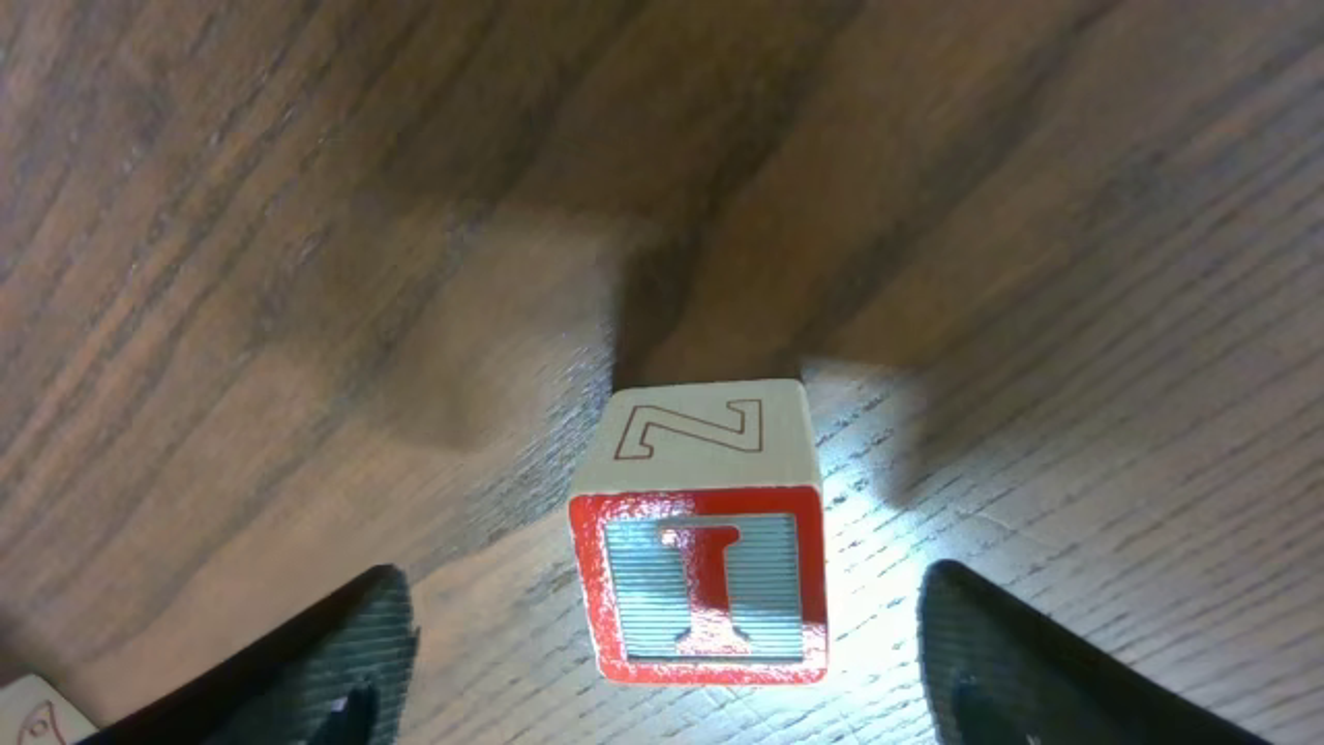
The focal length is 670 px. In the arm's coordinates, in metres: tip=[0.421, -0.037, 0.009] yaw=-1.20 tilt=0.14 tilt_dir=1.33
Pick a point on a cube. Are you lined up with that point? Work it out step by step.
Cube: at (696, 489)
Going straight down, the gripper lands at: (654, 615)
Gap right in the image ≈ 0.006 m
Gap up in the image ≈ 0.027 m
Image right, in the arm's axes = (cos(yaw), sin(yaw)) = (cos(-1.20), sin(-1.20)) = (0.362, -0.932)
Image up, in the arm's axes = (-sin(yaw), cos(yaw)) = (0.932, 0.362)
Move = gap right * image right + gap up * image up = 0.006 * (0.362, -0.932) + 0.027 * (0.932, 0.362) = (0.027, 0.004) m
New position = tip + move = (0.421, -0.037) + (0.027, 0.004) = (0.448, -0.033) m
Distance to move = sqrt(0.027^2 + 0.004^2) = 0.027 m
Lined up (within 0.02 m)? 0.027 >= 0.02, so no
